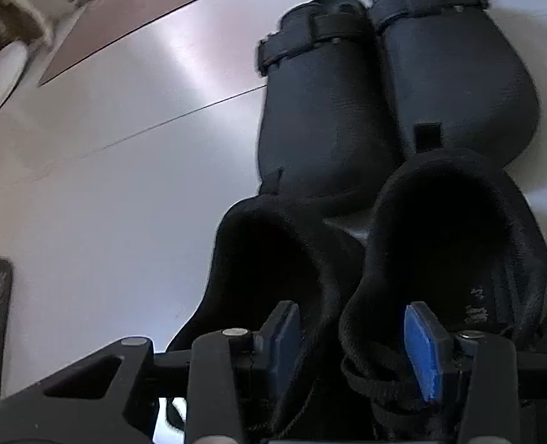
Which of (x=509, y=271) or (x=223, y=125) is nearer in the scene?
(x=509, y=271)

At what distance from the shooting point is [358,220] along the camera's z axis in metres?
0.343

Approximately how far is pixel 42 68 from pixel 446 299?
1.082 meters

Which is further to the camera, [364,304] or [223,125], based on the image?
[223,125]

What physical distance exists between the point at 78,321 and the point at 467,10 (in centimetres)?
46.8

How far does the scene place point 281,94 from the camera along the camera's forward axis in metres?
0.372

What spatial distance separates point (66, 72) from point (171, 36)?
316 millimetres

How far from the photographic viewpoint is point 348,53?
35.5cm

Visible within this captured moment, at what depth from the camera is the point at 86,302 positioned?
456mm

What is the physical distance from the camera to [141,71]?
68.0 centimetres

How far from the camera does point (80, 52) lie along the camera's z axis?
89.4cm

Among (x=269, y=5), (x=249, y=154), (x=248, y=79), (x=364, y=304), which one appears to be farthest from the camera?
(x=269, y=5)

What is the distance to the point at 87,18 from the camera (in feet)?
3.409

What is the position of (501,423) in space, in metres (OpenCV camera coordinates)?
(0.033, 0.031, 0.059)

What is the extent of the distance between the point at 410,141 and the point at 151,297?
0.263 metres

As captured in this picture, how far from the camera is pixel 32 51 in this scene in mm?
1136

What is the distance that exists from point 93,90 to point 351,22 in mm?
542

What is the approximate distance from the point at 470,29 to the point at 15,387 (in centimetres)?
57.9

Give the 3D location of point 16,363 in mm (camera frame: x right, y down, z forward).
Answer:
(-307, 165, 467)

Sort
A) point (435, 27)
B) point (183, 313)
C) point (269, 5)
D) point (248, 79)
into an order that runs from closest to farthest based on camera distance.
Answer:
point (435, 27) → point (183, 313) → point (248, 79) → point (269, 5)

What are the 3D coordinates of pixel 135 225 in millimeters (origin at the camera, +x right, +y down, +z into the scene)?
(-147, 4, 479)

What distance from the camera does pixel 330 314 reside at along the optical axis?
214mm

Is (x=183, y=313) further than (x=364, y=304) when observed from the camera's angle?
Yes
